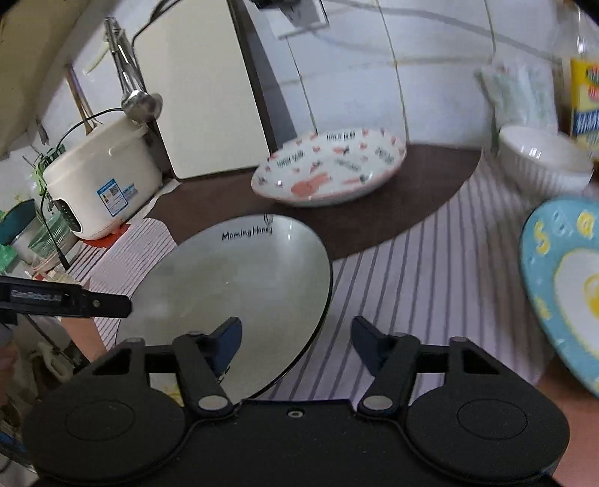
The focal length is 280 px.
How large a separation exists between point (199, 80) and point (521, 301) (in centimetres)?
51.6

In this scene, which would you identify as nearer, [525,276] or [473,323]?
[525,276]

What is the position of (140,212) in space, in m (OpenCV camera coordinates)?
(-0.330, -0.098, 0.511)

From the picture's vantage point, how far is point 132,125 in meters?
0.46

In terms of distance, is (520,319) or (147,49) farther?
(147,49)

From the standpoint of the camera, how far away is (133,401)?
0.05 metres

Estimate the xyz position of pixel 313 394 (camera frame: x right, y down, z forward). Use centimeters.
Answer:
(0.9, 7.8, 14.8)

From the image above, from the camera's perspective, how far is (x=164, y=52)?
1.184ft

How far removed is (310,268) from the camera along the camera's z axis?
19.4 centimetres

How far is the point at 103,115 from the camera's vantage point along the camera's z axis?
1.804ft

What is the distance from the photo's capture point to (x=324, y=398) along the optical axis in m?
0.14

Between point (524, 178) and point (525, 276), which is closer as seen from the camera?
point (525, 276)

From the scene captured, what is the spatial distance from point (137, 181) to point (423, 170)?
1.759 ft

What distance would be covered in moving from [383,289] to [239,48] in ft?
1.27

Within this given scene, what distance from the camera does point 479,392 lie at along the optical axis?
5.3 centimetres

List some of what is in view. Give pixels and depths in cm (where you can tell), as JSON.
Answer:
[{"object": "white bowl", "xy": [543, 161]}, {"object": "white rice cooker", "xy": [101, 180], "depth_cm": 42.9}, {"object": "pink-patterned plate", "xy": [330, 169], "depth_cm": 35.3}, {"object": "oil bottle", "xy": [584, 94]}, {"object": "blue egg plate", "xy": [565, 285]}, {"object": "ladle", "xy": [139, 101], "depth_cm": 41.7}]

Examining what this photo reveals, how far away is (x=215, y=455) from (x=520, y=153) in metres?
0.29

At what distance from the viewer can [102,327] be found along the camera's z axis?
0.26 metres
